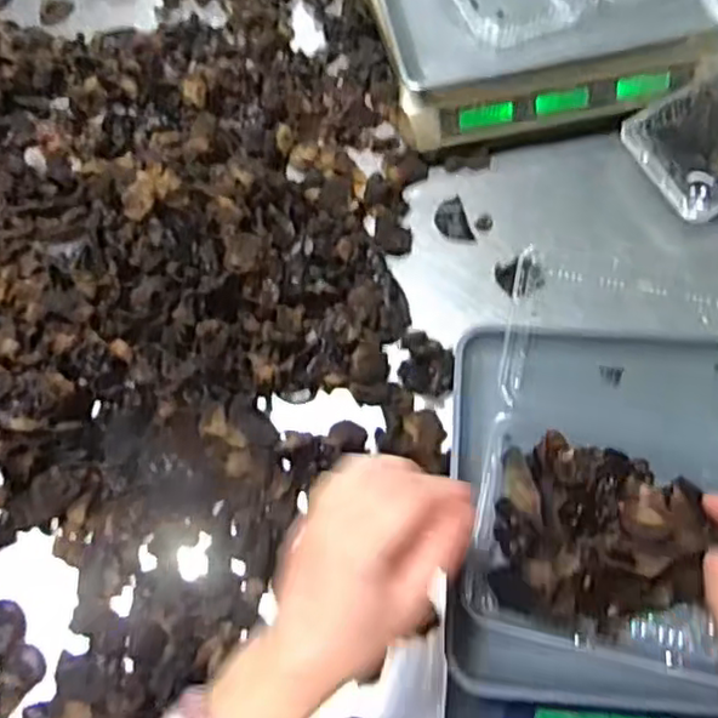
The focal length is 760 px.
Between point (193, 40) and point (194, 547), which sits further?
point (193, 40)

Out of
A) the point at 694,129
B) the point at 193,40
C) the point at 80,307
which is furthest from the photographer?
the point at 193,40

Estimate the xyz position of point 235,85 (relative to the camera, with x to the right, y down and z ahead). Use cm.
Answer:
(-13.7, -30.7, 82.8)

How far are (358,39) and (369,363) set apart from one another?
1.338ft

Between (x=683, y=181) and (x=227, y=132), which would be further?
(x=227, y=132)

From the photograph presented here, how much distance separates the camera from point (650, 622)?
509mm

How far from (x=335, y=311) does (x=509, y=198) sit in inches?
9.43

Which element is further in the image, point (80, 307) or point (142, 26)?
point (142, 26)

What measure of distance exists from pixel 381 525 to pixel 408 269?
0.41 metres

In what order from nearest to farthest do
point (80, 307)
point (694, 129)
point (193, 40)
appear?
point (80, 307) → point (694, 129) → point (193, 40)

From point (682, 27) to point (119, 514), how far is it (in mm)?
698

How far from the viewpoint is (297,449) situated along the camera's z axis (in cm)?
67.6

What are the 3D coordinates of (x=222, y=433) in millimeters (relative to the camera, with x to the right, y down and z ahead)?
(-113, 59, 659)

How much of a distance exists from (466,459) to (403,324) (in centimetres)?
21.9

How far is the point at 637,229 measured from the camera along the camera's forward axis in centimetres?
80.2

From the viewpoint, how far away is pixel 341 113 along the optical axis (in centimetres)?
82.5

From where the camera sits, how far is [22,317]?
664 millimetres

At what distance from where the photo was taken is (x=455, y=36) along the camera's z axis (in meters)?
0.73

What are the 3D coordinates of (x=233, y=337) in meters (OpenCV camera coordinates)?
(-0.112, -0.022, 0.699)

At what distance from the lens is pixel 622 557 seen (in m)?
0.47

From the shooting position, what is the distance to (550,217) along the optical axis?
0.80 m

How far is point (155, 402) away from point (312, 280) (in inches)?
6.76

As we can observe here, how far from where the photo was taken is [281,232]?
74.2 cm
